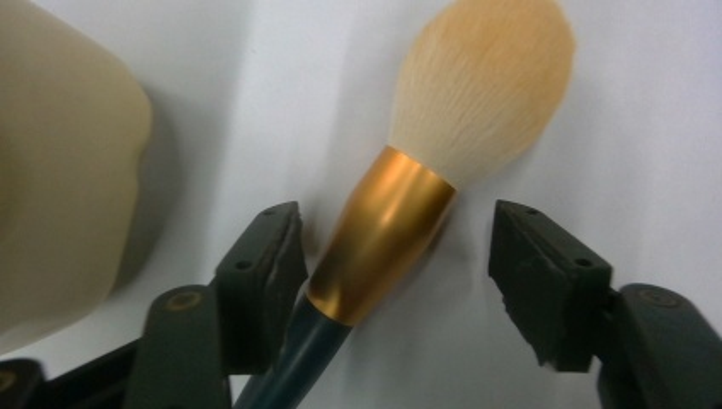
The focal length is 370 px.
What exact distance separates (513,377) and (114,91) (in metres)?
0.140

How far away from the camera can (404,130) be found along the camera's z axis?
91mm

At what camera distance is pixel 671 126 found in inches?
4.58

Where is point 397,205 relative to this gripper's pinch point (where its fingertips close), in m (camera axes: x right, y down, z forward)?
(-0.001, -0.006, -0.021)

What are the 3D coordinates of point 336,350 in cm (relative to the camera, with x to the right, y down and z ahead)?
(-0.6, 3.5, 8.8)

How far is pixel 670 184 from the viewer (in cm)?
11.6

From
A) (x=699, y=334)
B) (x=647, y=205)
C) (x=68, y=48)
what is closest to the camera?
(x=699, y=334)

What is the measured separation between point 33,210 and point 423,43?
0.306 feet

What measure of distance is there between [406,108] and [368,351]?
0.075 metres

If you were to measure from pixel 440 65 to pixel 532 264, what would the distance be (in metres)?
0.048

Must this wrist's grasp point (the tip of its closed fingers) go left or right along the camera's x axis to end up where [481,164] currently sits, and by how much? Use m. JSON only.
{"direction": "right", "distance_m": 0.019}

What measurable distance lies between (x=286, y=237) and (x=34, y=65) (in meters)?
0.057

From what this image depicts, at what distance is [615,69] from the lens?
0.117m

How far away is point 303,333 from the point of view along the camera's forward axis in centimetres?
8.5

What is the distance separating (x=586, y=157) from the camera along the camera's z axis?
0.382 ft

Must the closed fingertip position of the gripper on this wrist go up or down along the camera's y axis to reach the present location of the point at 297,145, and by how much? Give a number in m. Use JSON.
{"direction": "up", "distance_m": 0.025}

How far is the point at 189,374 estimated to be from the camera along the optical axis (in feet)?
0.158

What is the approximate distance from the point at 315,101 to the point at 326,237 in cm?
4.3

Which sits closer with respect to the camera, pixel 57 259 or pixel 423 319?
pixel 57 259

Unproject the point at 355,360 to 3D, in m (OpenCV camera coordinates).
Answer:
(-0.002, 0.050, 0.116)

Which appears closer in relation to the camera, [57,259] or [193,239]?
[57,259]

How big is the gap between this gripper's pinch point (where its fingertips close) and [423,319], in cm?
3.2

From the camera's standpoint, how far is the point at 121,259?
0.117m

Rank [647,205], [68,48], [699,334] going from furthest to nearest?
1. [647,205]
2. [68,48]
3. [699,334]

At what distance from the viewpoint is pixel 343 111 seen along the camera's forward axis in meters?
0.117

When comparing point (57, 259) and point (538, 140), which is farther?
point (538, 140)

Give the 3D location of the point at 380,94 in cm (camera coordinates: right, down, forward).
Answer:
(0.7, -3.5, 11.7)
